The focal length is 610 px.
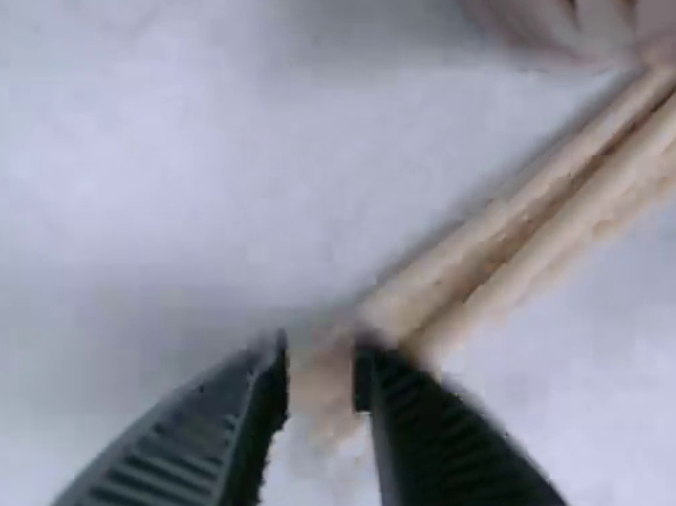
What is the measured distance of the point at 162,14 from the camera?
91mm

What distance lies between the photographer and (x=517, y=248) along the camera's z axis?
117mm

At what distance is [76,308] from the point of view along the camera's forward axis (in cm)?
11.8

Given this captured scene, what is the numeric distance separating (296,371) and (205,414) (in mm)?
28

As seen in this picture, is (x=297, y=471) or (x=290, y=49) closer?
(x=290, y=49)

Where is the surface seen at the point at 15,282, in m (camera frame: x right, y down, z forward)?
(-0.061, 0.006, 0.114)

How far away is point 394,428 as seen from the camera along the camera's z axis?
10.2cm

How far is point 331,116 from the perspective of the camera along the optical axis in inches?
3.97

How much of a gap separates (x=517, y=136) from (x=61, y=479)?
12.5 centimetres

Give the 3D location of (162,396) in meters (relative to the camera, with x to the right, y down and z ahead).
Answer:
(-0.037, 0.031, 0.131)

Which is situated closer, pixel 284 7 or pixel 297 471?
pixel 284 7

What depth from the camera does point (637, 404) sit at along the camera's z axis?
13.5 centimetres

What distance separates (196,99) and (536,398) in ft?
0.303

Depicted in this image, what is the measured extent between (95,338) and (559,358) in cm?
9.4

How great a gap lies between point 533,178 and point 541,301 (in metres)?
0.026

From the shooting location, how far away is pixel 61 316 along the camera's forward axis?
4.68 inches

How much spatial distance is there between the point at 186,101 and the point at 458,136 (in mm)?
45

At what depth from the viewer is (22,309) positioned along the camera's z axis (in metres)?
0.118

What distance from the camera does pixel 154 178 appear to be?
105mm

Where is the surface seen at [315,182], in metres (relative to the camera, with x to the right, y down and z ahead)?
(-0.004, -0.012, 0.107)
